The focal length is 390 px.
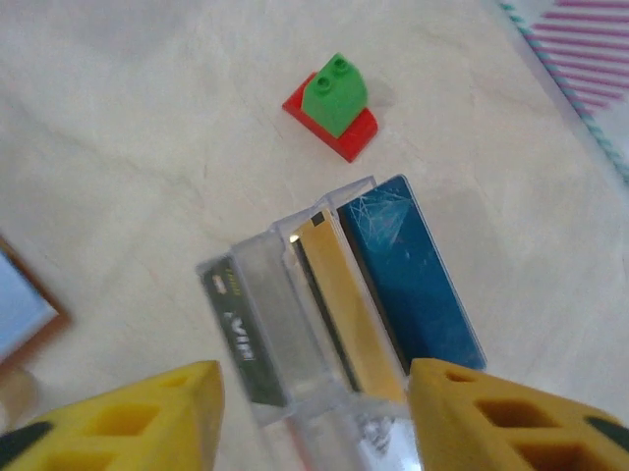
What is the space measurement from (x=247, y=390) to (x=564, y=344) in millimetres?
224

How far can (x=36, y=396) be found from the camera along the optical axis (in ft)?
0.771

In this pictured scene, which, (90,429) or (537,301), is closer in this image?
(90,429)

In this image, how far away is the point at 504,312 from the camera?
0.889 ft

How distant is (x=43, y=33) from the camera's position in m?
0.265

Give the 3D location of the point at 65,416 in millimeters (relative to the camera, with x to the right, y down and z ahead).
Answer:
(-42, 31, 66)

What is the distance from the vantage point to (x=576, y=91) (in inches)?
12.10

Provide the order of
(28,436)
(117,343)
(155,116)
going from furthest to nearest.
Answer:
(155,116) → (117,343) → (28,436)

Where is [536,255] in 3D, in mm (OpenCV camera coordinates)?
(165, 14, 279)

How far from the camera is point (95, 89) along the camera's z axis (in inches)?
10.37

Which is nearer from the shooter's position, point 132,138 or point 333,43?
point 132,138

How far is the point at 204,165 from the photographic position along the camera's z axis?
0.866ft

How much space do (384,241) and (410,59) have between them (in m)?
0.188

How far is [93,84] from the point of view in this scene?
0.264 m

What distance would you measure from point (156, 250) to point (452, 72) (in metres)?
0.252

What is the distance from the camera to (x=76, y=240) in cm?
24.9

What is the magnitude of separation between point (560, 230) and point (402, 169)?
127mm

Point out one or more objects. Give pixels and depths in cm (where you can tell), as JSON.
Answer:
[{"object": "blue card", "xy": [408, 270], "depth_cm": 16.2}, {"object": "yellow credit card", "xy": [349, 294], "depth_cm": 17.3}, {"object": "clear box", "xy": [257, 257]}, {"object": "dark green card", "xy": [234, 329], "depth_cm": 22.8}]
